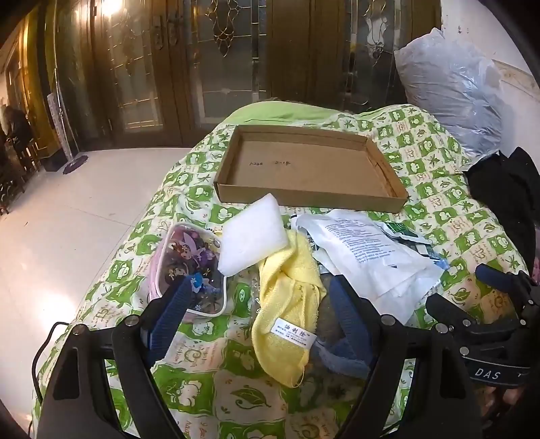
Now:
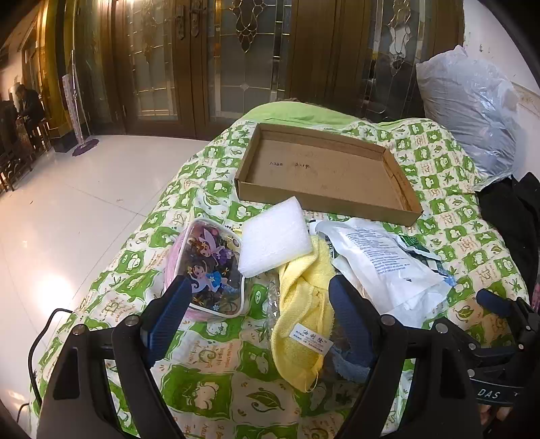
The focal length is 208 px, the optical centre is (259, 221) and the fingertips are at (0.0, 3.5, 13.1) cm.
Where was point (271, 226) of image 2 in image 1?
[248, 224]
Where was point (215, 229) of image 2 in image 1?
[195, 232]
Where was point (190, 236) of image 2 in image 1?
[170, 240]
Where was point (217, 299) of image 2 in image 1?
[199, 299]
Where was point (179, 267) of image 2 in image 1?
[160, 270]
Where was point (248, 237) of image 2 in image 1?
[227, 237]
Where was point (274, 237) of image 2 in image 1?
[251, 234]
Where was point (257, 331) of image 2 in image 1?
[242, 328]
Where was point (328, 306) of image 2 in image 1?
[310, 300]
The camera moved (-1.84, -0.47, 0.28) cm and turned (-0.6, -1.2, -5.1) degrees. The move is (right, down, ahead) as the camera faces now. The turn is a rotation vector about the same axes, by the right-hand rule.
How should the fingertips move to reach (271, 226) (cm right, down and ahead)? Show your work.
Match in image 1: (248, 224)
Lens distortion: small
Without the rotation = (248, 224) rotated by (0.6, 1.2, 5.1) degrees = (252, 221)
Disparity in x = 252 - 271 = -19 px
Pixels from centre = 252 - 259 = -7 px
Depth = (focal length * move right - pixels from centre * move ahead) / disparity = (208 * (-1.84) - (-7) * 0.28) / (-19) = (-382.72 - (-1.96)) / (-19) = -380.76 / (-19) = 20.0 cm
Right of the camera = (x - centre x) * depth / focal length = (271 - 259) * 20.0 / 208 = 1.2 cm
Down from the camera = (y - centre y) * depth / focal length = (226 - 221) * 20.0 / 208 = 0.5 cm
From the fingertips = (right, down, depth) - fingertips = (1.2, 0.5, 20.0) - (0.0, 3.5, 13.1) = (1.2, -3.0, 6.9) cm
Between the fingers? no
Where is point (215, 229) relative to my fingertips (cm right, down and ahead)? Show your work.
Match in image 1: (195, 232)
Lens distortion: too large to triangulate
Estimated depth: about 21.0 cm
Right of the camera: about -4.6 cm
Down from the camera: about 0.8 cm
From the fingertips = (right, down, depth) - fingertips = (-4.6, 0.8, 21.0) - (0.0, 3.5, 13.1) = (-4.6, -2.7, 7.9) cm
Between the fingers? no
